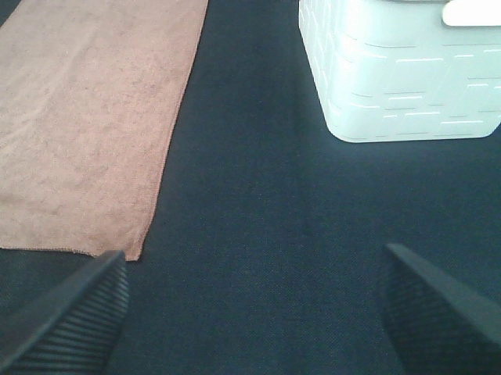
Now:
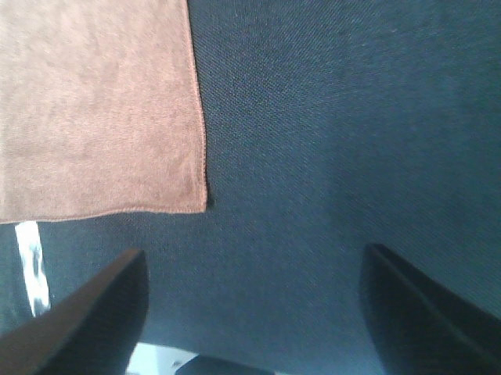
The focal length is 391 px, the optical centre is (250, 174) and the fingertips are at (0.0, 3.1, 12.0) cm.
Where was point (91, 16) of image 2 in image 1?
[101, 141]
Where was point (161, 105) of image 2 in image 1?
[129, 196]
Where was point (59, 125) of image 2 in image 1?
[44, 190]
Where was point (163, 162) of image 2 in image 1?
[116, 227]
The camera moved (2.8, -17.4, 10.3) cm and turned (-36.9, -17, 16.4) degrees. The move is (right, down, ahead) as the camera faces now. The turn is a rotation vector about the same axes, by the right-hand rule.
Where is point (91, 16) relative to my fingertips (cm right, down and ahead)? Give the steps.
In image 1: (101, 141)
Lens distortion: small
Without the rotation = (101, 141) rotated by (36.9, 17, -16.4) degrees = (159, -113)
Parallax in y = -113 - 16 = -129 px
Pixels from centre = -113 - 174 = -287 px
Depth = (focal length * move down - pixels from centre * move ahead) / parallax = (391 * (-17.4) - (-287) * 10.3) / (-129) = (-6803.4 - (-2956.1)) / (-129) = -3847.3 / (-129) = 29.8 cm
Right of the camera ~ -12.0 cm
Down from the camera ~ -11.9 cm
From the fingertips = (right, down, depth) - fingertips = (-12.0, -11.9, 29.8) - (0.0, 3.1, 12.0) = (-12.0, -15.0, 17.8) cm
Would closing now pinch that exact spot? no
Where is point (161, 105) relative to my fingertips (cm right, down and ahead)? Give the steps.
In image 1: (129, 196)
Lens distortion: small
Without the rotation = (129, 196) rotated by (36.9, 17, -16.4) degrees = (214, -55)
Parallax in y = -55 - 105 = -160 px
Pixels from centre = -55 - 174 = -229 px
Depth = (focal length * move down - pixels from centre * move ahead) / parallax = (391 * (-17.4) - (-229) * 10.3) / (-160) = (-6803.4 - (-2358.7)) / (-160) = -4444.7 / (-160) = 27.8 cm
Right of the camera = (x - centre x) * depth / focal length = (161 - 250) * 27.8 / 391 = -6.3 cm
Down from the camera = (y - centre y) * depth / focal length = (105 - 174) * 27.8 / 391 = -4.9 cm
From the fingertips = (right, down, depth) - fingertips = (-6.3, -4.9, 27.8) - (0.0, 3.1, 12.0) = (-6.3, -8.0, 15.8) cm
Would closing now pinch that exact spot? no
